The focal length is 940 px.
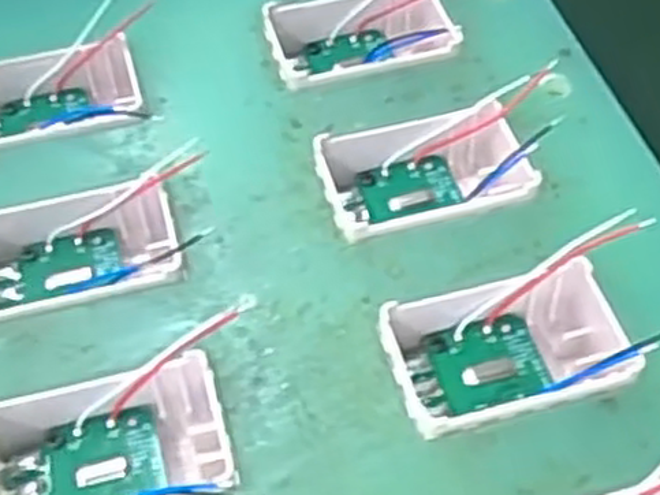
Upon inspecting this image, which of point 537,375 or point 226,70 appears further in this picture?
point 226,70

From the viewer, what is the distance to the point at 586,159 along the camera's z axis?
14.8 cm

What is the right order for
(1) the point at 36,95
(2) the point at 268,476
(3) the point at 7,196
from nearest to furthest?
(2) the point at 268,476 → (3) the point at 7,196 → (1) the point at 36,95

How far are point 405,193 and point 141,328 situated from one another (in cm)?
5.0

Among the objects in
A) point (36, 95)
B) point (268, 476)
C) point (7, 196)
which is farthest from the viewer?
point (36, 95)

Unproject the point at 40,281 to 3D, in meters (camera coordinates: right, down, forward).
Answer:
(-0.044, 0.005, 0.142)

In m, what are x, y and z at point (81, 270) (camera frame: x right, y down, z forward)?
(-0.038, 0.003, 0.143)

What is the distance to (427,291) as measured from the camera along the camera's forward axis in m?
0.133

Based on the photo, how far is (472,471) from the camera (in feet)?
0.388

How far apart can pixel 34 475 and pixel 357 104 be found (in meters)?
0.075

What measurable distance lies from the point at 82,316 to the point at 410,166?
0.059m

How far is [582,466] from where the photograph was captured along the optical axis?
118 mm

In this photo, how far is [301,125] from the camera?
151mm

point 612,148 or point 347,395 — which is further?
point 612,148

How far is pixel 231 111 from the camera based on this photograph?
15.2cm

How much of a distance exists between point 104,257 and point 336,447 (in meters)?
0.049

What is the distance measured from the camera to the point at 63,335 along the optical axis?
0.419 feet

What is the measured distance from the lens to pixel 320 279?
13.4cm

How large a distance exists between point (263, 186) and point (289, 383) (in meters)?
0.034

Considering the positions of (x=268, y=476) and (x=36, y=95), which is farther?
(x=36, y=95)

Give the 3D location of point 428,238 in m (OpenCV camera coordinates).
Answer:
(0.014, -0.001, 0.139)

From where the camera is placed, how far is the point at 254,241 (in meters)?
0.137

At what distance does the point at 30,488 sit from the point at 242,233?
1.81 inches
